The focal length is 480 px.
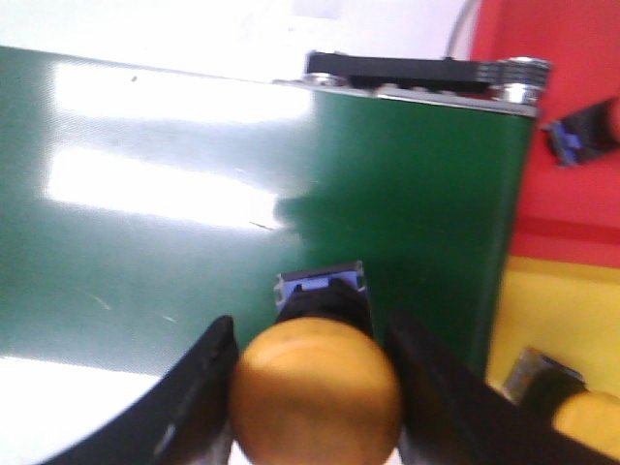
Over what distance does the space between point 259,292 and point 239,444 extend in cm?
14.0

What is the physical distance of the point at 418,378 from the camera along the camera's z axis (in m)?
0.086

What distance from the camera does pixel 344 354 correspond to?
90 millimetres

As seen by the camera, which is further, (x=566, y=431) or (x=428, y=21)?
(x=428, y=21)

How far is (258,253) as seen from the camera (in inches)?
9.03

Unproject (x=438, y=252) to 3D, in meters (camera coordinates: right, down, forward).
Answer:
(0.063, 0.015, 0.228)

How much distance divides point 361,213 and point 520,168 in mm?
78

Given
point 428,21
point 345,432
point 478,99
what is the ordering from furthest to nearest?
1. point 428,21
2. point 478,99
3. point 345,432

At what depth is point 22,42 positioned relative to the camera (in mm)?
294

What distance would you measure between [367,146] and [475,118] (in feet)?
0.169

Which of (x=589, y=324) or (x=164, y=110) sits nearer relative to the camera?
(x=164, y=110)

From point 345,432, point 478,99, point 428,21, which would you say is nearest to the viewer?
point 345,432

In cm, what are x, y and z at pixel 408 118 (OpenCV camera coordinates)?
(4.8, -4.8, 22.5)

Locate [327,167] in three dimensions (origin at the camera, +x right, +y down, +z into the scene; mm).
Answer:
(10, -26, 227)

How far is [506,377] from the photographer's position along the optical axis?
29.8 cm

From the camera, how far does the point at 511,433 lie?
6.6 centimetres

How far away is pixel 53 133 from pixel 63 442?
0.201 metres

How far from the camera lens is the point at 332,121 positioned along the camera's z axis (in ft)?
0.741

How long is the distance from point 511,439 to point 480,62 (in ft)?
0.662

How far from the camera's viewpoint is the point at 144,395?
0.262 ft

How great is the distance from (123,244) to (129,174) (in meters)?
0.034

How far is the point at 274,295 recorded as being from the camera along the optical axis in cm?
23.0
